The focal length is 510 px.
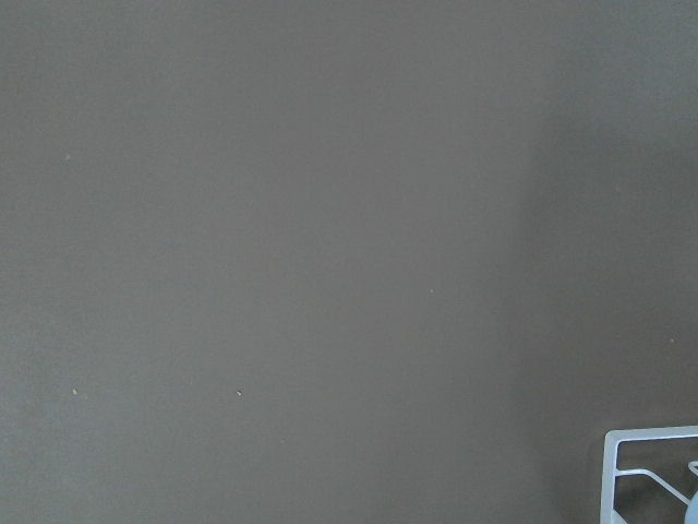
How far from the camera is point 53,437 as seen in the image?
35.1 cm

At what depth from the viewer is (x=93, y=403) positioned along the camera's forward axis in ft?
1.150

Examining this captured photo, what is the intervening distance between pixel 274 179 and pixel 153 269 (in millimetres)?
102

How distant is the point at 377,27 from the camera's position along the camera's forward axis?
1.094 ft

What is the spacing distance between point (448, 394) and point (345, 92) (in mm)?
224

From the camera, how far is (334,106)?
0.338 m

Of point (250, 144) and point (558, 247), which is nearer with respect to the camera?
point (250, 144)

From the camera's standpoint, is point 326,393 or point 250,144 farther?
point 326,393

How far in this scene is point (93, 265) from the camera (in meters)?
0.339

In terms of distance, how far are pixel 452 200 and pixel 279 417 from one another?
0.641 feet

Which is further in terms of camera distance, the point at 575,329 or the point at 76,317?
the point at 575,329

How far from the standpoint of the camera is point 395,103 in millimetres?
340

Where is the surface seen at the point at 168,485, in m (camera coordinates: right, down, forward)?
(-0.129, 0.157, 0.361)

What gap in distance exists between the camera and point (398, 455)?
0.372 meters

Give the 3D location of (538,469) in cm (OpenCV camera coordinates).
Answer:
(14.2, 15.4, 38.1)

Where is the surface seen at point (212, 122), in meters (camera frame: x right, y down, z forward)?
(-0.090, -0.094, 0.334)

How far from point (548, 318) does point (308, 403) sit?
0.601ft

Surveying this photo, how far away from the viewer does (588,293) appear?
0.366 m

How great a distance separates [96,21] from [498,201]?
28.9 centimetres

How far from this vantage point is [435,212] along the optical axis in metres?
0.351

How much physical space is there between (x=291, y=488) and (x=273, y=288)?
0.484ft
